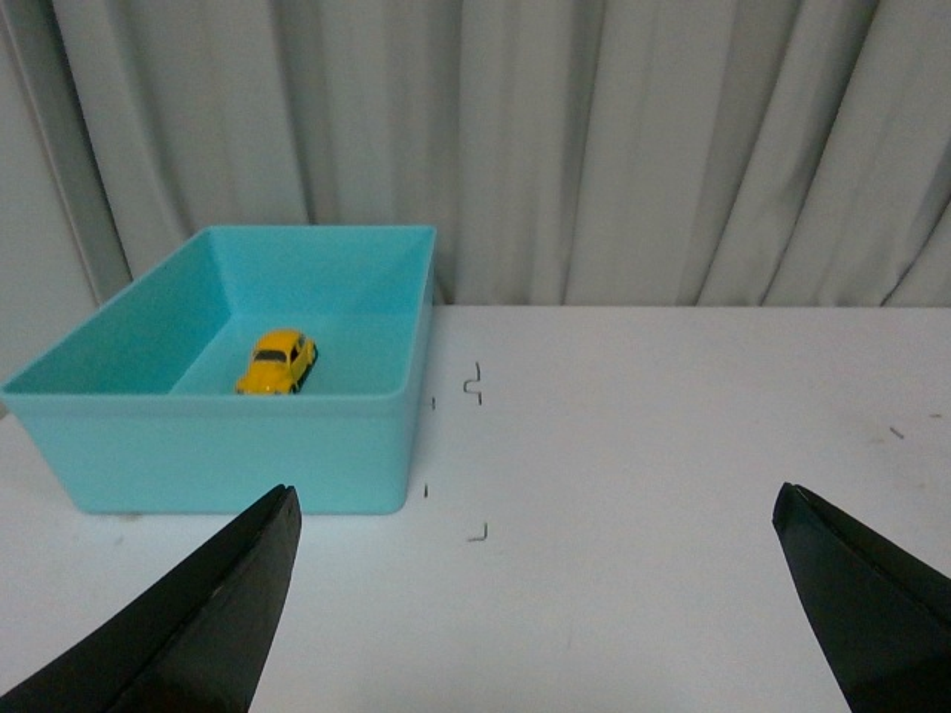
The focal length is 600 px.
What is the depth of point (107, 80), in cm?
51.5
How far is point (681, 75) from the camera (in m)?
0.523
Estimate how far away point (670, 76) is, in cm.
52.3
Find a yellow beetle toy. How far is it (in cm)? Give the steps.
Pixel: (277, 364)
Endpoints: (252, 354), (304, 380)
Size in pixels = sqrt((304 - 252)^2 + (380 - 354)^2) = 58 px
Actual size ≈ 5.0 cm
Depth = focal length * actual size / size in pixels = 600 * 5.0 / 58 = 51.7 cm
